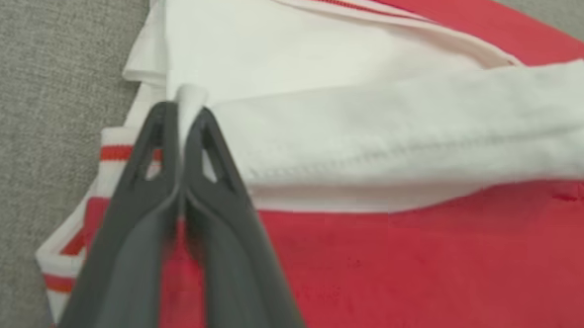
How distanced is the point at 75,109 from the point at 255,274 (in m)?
0.08

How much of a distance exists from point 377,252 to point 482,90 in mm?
51

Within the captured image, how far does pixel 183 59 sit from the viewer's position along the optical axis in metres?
0.13

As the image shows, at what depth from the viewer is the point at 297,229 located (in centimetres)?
13.3

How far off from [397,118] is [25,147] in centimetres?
9.4

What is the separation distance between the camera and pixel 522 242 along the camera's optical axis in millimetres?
177

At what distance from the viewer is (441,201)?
0.525ft

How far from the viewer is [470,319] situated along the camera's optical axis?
15.5cm

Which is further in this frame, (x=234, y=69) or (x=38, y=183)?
(x=234, y=69)

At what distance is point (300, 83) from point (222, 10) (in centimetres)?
3.3

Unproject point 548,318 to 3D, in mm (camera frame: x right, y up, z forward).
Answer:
(74, -45, 171)

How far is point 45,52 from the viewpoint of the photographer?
0.392ft

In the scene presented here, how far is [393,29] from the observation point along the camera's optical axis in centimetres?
17.2

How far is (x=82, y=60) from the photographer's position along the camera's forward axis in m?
0.12

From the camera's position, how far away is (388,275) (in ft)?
0.48

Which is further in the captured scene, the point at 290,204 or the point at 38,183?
the point at 290,204

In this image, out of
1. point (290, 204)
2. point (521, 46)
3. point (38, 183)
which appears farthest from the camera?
point (521, 46)

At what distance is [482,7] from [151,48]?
0.15 meters

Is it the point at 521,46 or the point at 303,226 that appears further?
the point at 521,46

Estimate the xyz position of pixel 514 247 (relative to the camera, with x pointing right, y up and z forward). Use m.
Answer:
(0.067, -0.025, 0.175)

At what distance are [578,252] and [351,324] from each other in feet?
0.31

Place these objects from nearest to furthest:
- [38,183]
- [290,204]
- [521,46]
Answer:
[38,183] < [290,204] < [521,46]

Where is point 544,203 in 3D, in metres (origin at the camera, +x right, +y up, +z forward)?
(0.083, -0.012, 0.190)
